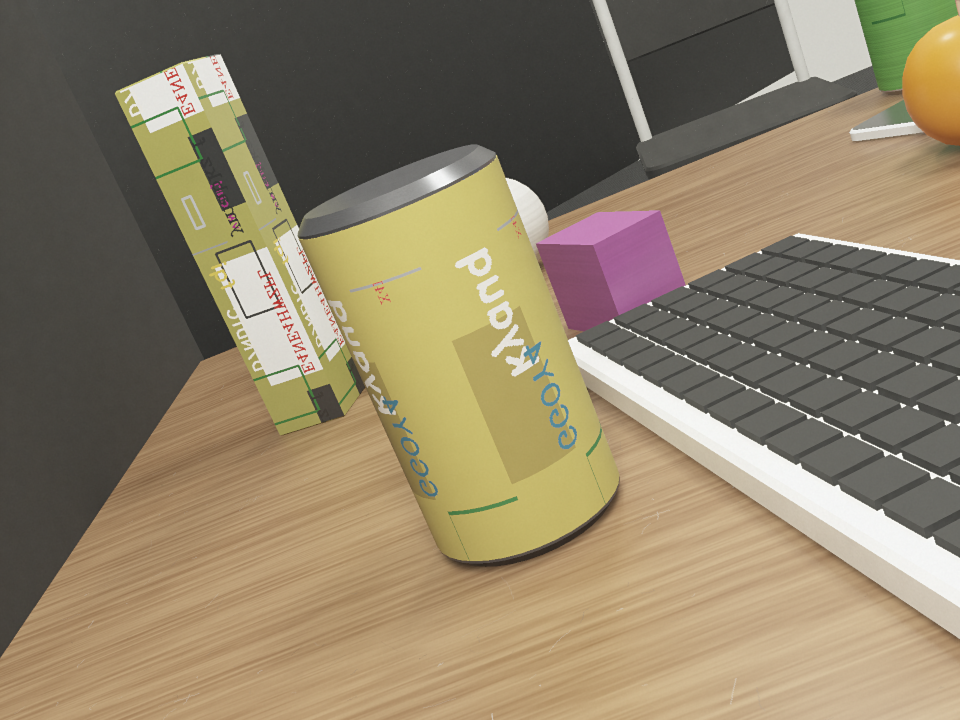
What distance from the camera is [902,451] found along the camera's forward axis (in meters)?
0.275

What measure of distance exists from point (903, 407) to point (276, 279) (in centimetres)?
32.6

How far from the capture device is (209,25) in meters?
3.803

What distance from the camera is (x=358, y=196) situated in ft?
1.054

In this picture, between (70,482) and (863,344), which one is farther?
(70,482)

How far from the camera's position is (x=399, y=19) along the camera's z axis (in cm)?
427.9

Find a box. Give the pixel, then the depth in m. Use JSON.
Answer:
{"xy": [243, 240], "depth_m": 0.527}

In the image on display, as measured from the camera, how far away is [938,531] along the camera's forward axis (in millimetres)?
237

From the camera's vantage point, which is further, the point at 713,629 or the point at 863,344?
the point at 863,344

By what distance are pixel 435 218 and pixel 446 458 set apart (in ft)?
0.240

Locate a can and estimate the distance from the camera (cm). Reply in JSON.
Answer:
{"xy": [464, 356], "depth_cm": 31.0}

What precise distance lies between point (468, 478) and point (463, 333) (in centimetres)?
4.6

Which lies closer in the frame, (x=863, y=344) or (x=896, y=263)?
(x=863, y=344)

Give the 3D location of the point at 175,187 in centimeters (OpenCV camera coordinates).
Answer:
(-15.0, -8.5, 52.3)

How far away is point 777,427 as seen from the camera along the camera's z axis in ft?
1.030

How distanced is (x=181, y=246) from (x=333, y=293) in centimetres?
359.2

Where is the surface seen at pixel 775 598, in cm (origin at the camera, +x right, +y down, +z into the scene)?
(7.4, 6.0, 26.6)

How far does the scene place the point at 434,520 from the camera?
1.117 feet

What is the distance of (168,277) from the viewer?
371.8 cm
